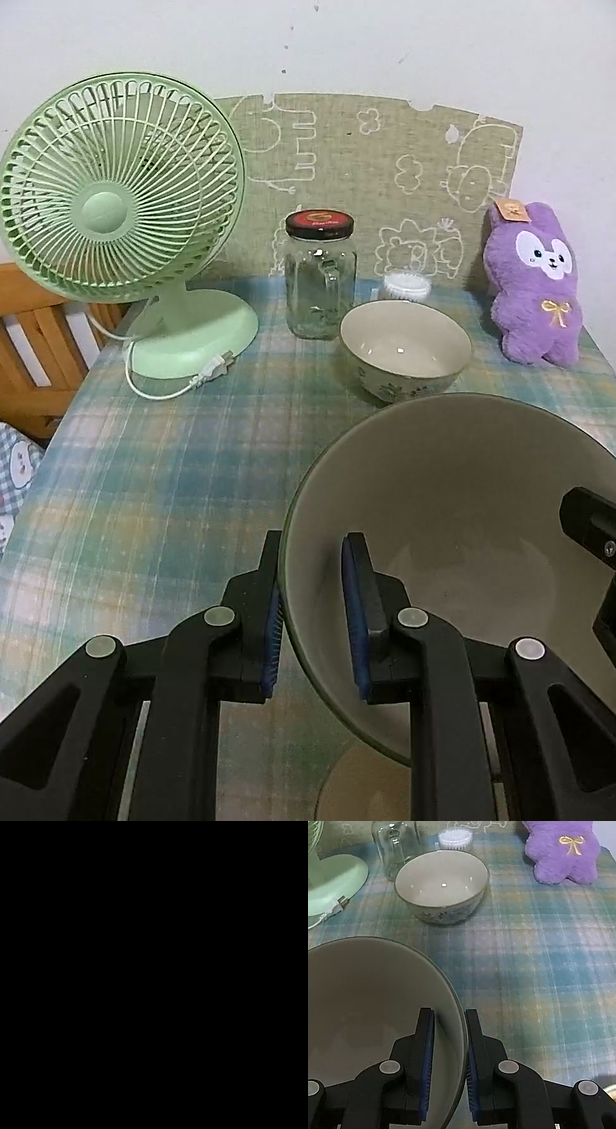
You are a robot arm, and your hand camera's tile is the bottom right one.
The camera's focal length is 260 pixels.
Measured from the camera, the plaid tablecloth near (566, 957) is 32.6 cm away.
Looking through the camera, the small bowl near (442, 886) is about 36.3 cm away.
Seen from the camera, the point at (350, 1105) lies at a depth of 6.1 cm.
Judging by eye, the point at (415, 833) is 35.8 cm from the camera.
